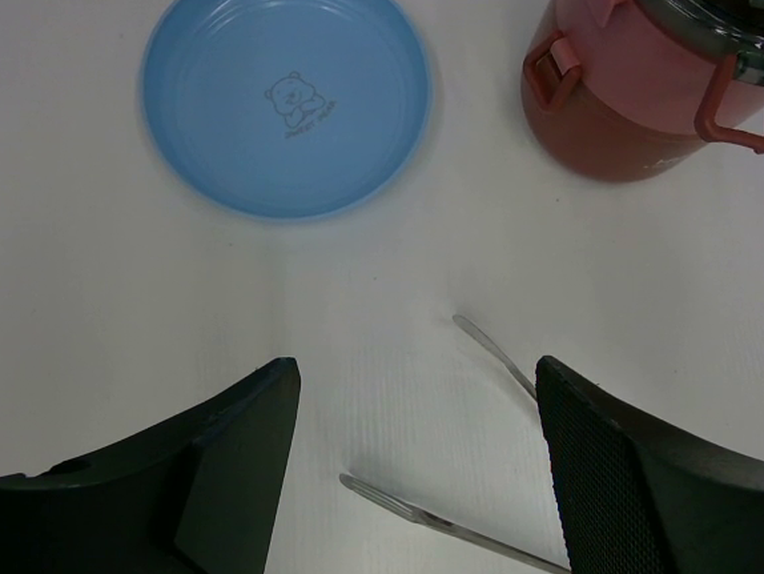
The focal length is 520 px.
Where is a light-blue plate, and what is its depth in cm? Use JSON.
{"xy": [289, 96], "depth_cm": 37.9}
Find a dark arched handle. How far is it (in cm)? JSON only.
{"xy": [712, 132], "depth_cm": 23.3}
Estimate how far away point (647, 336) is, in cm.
37.8
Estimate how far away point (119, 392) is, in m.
0.344
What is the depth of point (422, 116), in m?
0.377
